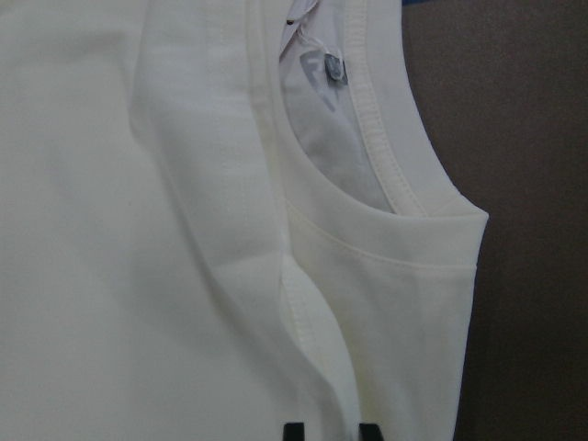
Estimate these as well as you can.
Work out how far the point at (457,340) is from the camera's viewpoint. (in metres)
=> 0.17 metres or so.
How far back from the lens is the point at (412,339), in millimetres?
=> It's roughly 172 millimetres from the lens.
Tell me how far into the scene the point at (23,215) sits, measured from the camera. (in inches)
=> The depth is 9 inches.
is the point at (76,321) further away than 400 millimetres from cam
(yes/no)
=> no
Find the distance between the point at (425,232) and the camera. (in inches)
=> That's 7 inches.
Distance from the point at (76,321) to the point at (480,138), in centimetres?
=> I'd say 21 centimetres.
